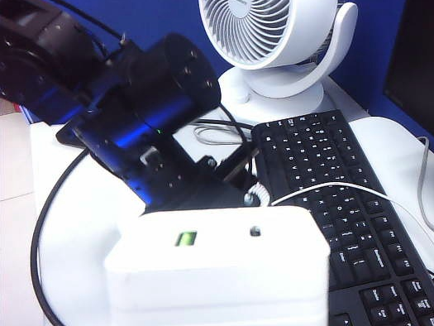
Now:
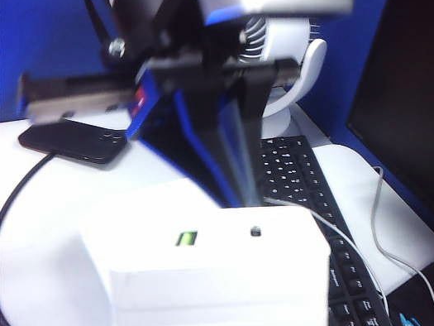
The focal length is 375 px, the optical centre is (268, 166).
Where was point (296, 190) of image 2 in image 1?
[332, 168]
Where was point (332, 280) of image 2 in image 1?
[377, 260]
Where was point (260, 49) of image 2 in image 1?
[285, 19]
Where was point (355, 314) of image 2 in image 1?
[403, 295]
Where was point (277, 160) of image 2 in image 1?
[310, 138]
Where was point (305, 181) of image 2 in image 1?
[342, 157]
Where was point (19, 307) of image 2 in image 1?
[65, 299]
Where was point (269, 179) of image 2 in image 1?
[303, 157]
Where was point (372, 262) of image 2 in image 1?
[421, 240]
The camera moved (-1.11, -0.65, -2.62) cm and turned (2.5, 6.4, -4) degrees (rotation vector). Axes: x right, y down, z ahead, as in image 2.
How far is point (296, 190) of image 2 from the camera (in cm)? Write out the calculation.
Same point in image 1: (332, 168)
Lens distortion: small
With the camera's turn undone = (332, 168) rotated by (-2.5, -6.4, 4) degrees = (289, 187)
Parallax in x = 289 - 296 = -7 px, too small to triangulate
Depth by eye ≈ 54.8 cm
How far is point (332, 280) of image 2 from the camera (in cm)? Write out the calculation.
Same point in image 1: (377, 260)
Lens distortion: small
With the camera's turn undone = (377, 260) rotated by (-2.5, -6.4, 4) degrees = (327, 281)
Parallax in x = 327 - 332 = -5 px, too small to triangulate
Depth by eye ≈ 45.2 cm
